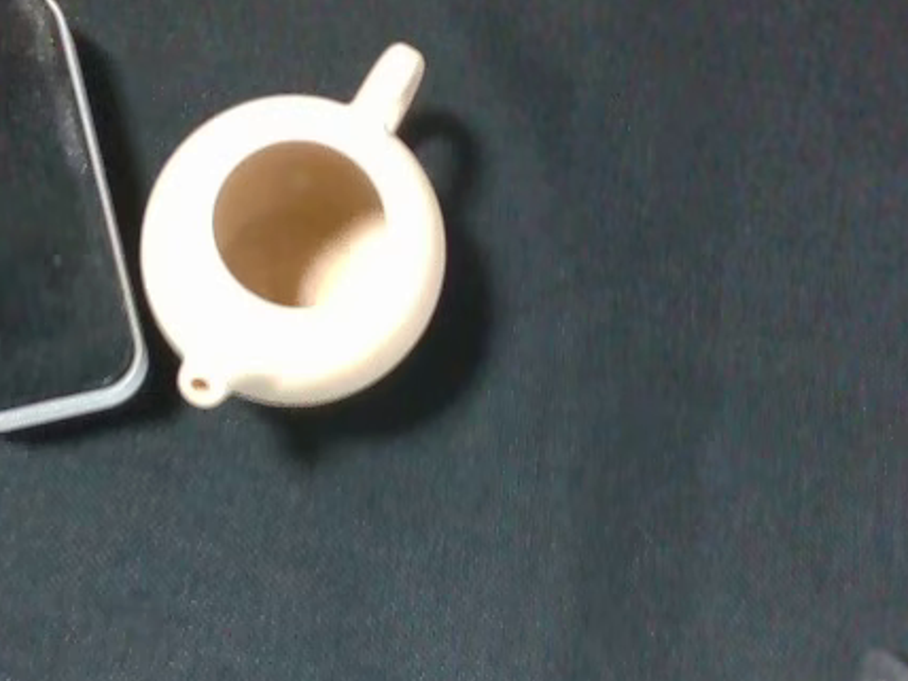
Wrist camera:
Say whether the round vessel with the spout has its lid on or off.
Lid off, open at the top
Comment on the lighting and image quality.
The image is somewhat soft and grainy, with bright light overexposing parts of the pale object.
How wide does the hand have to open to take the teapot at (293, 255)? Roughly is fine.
8 cm
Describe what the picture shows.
A cream-colored teapot without a lid sits on a dark cloth surface next to a flat dark object with a silvery edge and rounded corner.
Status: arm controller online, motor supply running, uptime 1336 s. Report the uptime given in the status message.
The uptime is 1336 s.
